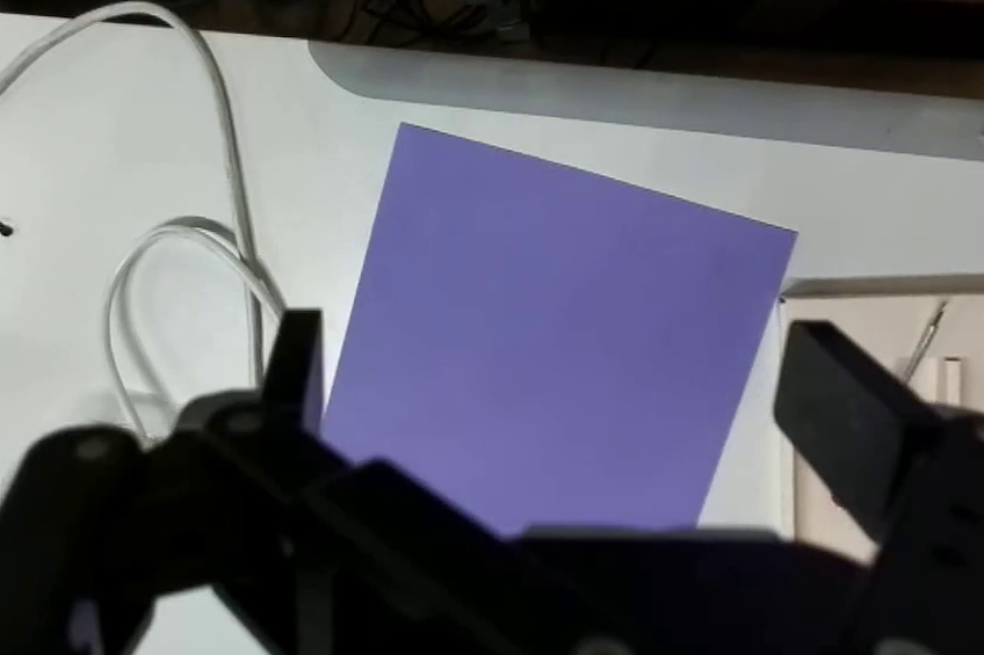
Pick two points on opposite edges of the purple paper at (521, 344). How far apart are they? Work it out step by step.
Physical span ≈ 26.0 cm
Endpoints: (355, 297), (738, 407)
Span in the image = √((738 − 355)² + (407 − 297)²) = 398 px
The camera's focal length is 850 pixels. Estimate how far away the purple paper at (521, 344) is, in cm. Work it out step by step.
Distance = focal length × physical span ÷ span in the image = 850 × 26.0 ÷ 398 = 55.5 cm
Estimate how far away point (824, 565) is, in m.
0.093
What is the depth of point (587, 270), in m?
0.553
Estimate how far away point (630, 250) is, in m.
0.545
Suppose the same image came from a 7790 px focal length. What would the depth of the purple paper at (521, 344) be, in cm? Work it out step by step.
Distance = focal length × physical span ÷ span in the image = 7790 × 26.0 ÷ 398 = 508.9 cm
